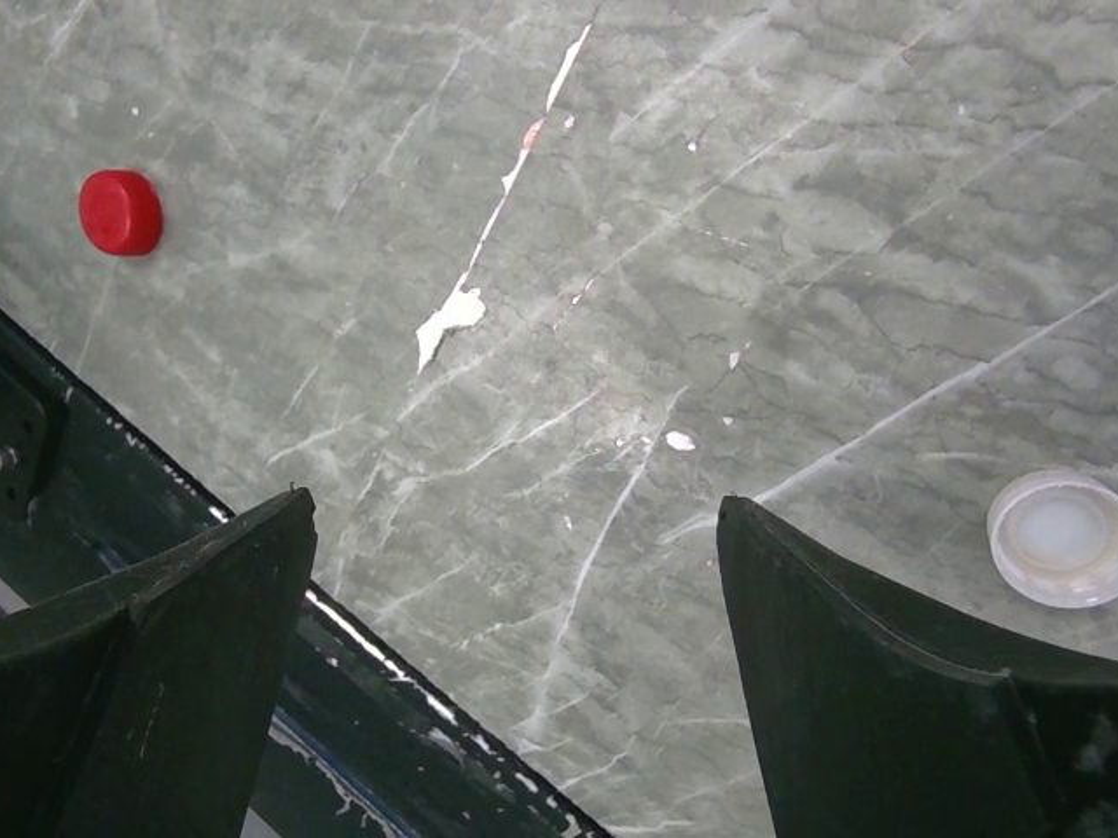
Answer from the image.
**I'm about to grab the red cap located at (117, 196). How wide is it, in centimetres?**
3.1 cm

**the depth at the red cap located at (117, 196), in centimetres?**
27.8 cm

